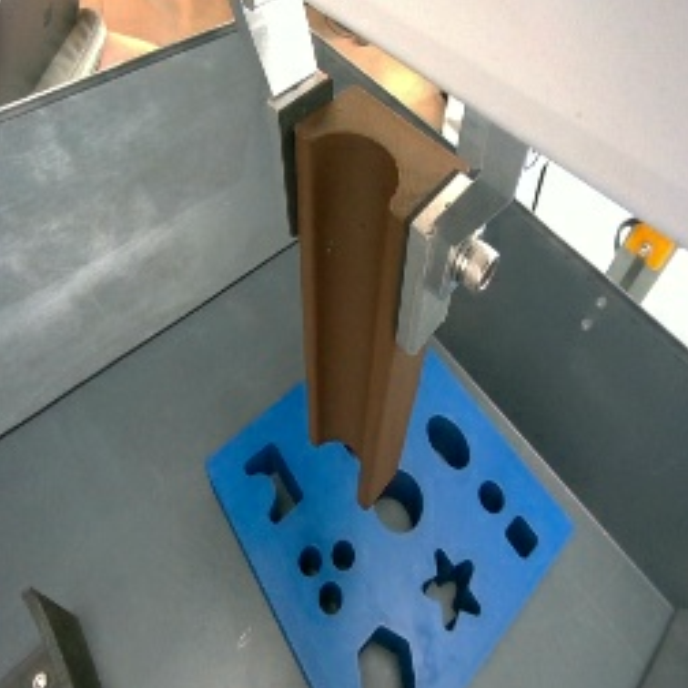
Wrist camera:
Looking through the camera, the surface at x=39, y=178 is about 0.425 meters away.
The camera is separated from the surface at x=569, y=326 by 0.395 meters.
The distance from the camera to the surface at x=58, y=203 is 0.433 meters.
